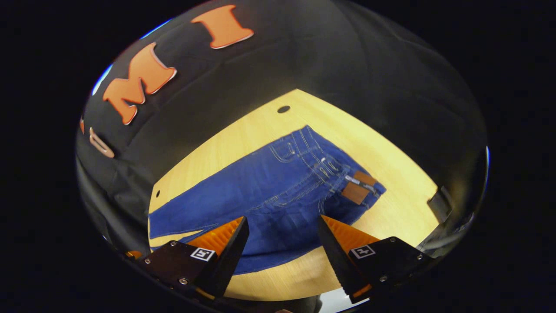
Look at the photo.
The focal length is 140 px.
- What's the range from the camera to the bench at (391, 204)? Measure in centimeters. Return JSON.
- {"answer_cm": 19.7}
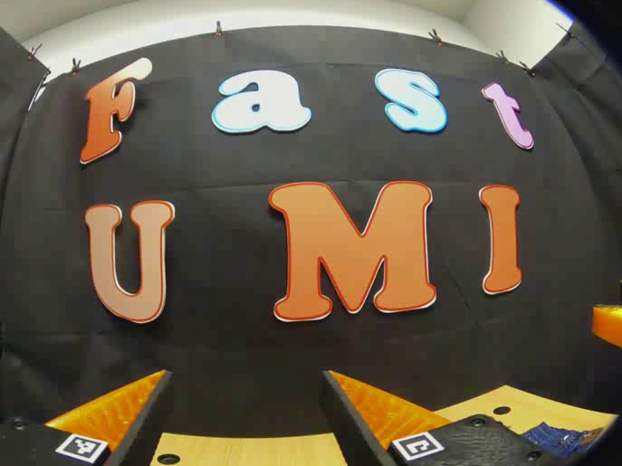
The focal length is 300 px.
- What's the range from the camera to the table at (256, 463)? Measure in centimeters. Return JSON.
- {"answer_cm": 49.6}
